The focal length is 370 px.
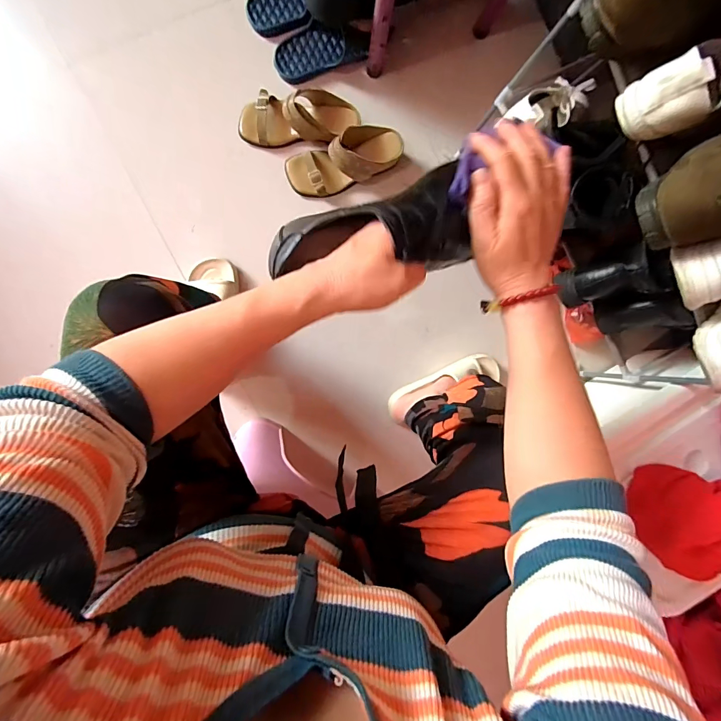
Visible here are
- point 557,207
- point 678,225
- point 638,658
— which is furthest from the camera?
point 678,225

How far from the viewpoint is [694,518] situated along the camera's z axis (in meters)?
0.534

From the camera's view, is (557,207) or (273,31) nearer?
(557,207)

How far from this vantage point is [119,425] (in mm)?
251

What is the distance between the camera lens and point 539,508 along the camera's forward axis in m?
0.309

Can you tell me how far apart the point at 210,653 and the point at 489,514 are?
280mm

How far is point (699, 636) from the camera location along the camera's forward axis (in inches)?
25.17

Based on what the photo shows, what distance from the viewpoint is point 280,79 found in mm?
769

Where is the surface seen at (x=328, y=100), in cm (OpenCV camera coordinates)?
(-6.2, -50.9, 73.4)

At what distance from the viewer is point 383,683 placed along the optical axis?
8.58 inches

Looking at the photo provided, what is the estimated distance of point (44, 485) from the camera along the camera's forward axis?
0.185 meters

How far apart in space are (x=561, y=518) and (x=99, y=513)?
1.047 ft

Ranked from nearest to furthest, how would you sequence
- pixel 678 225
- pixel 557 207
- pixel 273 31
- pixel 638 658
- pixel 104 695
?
pixel 104 695, pixel 638 658, pixel 557 207, pixel 678 225, pixel 273 31

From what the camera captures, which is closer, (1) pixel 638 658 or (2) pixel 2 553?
(2) pixel 2 553

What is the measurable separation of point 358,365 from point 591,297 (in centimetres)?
46.3

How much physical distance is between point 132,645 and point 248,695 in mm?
62

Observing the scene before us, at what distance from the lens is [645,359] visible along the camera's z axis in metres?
0.776

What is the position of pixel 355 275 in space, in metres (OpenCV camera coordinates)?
(-0.004, -0.066, 0.290)

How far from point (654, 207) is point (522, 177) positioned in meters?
0.242

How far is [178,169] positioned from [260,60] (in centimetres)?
27.5

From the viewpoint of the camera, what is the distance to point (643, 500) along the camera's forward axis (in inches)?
22.56

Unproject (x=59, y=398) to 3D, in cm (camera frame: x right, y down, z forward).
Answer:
(-18.4, 2.3, 22.9)

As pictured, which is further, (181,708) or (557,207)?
(557,207)
